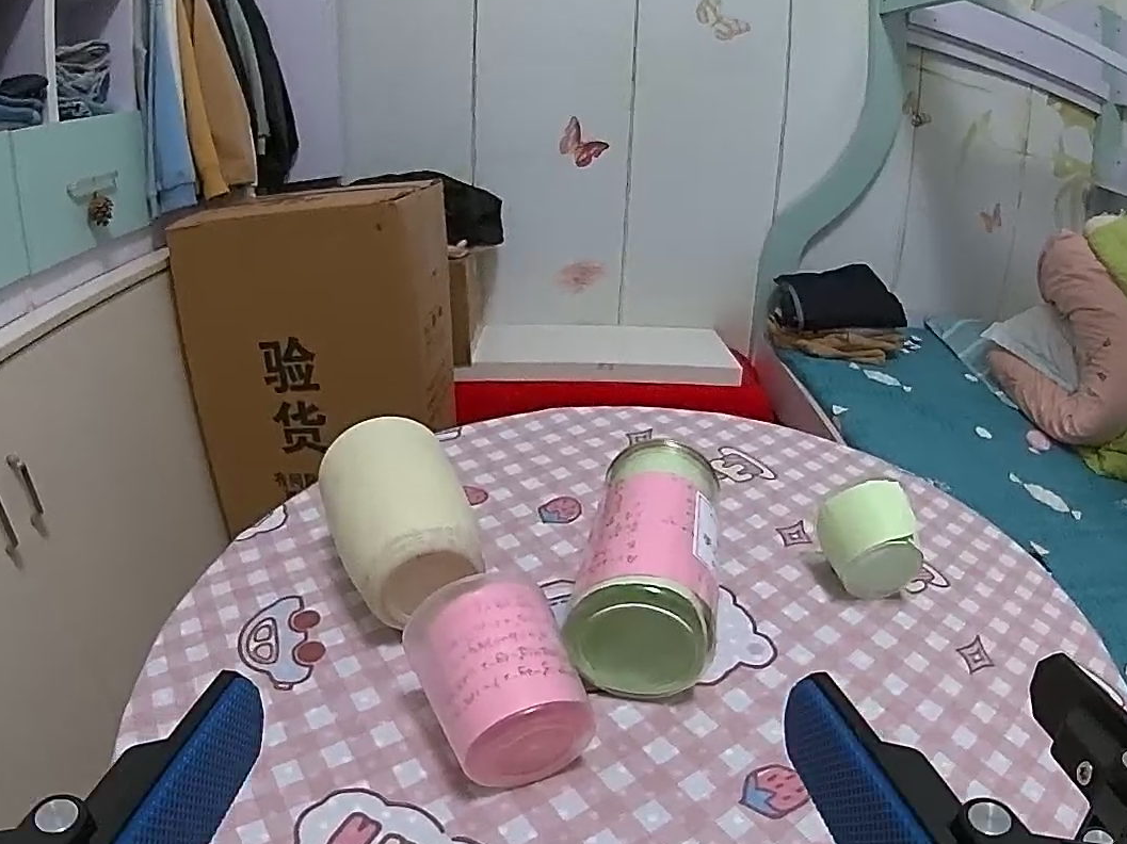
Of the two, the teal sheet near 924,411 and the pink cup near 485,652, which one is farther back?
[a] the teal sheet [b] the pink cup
a
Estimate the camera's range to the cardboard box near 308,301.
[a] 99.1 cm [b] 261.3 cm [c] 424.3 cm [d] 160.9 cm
a
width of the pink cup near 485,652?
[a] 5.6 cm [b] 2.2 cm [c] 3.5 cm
a
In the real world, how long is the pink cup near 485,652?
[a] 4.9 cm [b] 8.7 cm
b
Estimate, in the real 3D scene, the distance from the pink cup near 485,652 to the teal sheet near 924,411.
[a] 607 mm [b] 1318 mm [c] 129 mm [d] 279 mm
b
